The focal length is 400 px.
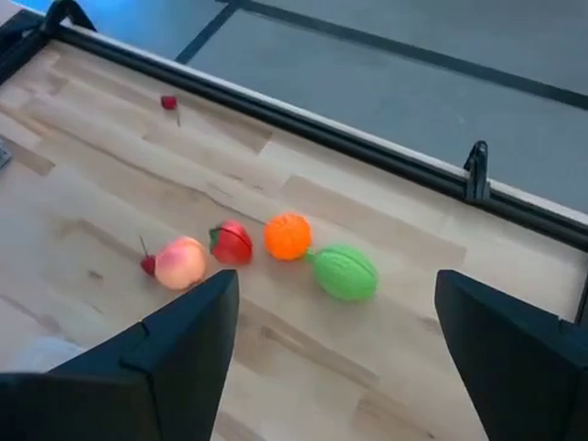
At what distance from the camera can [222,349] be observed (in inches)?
3.55

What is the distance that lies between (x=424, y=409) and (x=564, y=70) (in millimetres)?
1907

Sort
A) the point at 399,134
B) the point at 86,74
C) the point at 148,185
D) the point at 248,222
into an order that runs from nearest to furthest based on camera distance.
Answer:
1. the point at 248,222
2. the point at 148,185
3. the point at 86,74
4. the point at 399,134

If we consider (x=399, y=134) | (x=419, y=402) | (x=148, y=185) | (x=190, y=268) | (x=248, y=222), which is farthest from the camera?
(x=399, y=134)

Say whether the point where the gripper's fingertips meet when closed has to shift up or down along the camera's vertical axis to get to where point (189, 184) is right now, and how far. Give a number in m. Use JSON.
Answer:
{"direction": "up", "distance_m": 0.064}

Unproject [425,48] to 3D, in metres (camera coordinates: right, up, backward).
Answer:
(0.619, 0.809, -1.842)

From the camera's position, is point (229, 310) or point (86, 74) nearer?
point (229, 310)

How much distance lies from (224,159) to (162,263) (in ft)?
0.55

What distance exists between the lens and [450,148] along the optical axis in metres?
1.57

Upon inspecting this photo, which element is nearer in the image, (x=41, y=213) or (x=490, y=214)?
(x=490, y=214)

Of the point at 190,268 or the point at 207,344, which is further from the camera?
the point at 190,268

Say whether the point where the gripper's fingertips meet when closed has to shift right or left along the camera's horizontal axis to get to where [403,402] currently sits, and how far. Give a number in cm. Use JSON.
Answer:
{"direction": "right", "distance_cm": 8.8}

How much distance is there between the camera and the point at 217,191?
502 mm

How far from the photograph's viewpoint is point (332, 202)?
0.47 m

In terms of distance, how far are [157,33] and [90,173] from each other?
1855 mm

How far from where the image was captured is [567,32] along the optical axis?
1791mm

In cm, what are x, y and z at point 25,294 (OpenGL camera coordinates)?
(-31.0, -8.6, -47.1)

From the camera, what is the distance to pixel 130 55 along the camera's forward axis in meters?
0.62

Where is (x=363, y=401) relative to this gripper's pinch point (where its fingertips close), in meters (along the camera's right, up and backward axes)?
(0.050, -0.152, -0.265)

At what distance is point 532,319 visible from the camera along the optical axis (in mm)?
74

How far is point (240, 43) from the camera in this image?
1991mm

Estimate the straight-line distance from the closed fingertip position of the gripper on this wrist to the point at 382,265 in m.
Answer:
0.34

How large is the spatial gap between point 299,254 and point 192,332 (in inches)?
14.04

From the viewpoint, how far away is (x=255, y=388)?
0.39 metres

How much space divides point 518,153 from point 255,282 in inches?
57.87

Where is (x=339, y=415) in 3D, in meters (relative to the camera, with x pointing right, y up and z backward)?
(0.043, -0.183, -0.371)

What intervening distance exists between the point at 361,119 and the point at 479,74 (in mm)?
586
